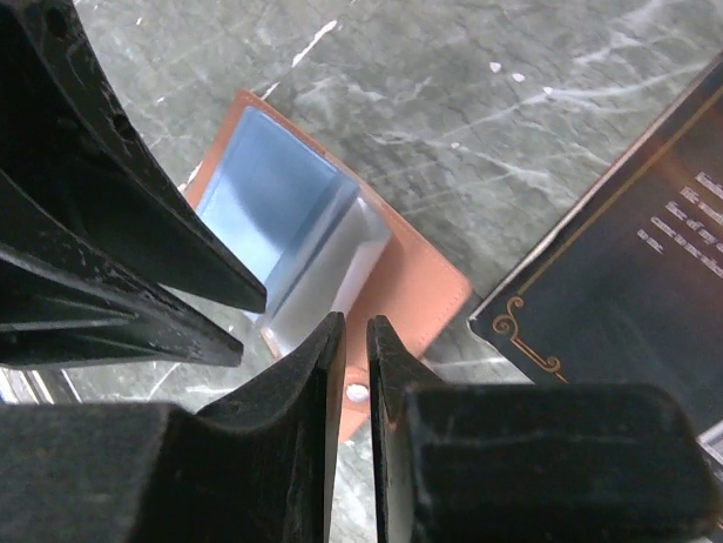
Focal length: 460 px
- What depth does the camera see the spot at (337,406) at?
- about 0.138 meters
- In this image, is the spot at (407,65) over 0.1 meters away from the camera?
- yes
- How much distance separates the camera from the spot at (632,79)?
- about 0.170 meters
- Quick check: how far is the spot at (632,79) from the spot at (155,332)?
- about 0.196 meters
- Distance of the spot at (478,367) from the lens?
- about 0.214 meters
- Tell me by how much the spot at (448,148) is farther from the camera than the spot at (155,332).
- about 0.048 meters
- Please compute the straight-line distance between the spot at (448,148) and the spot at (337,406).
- about 0.124 meters
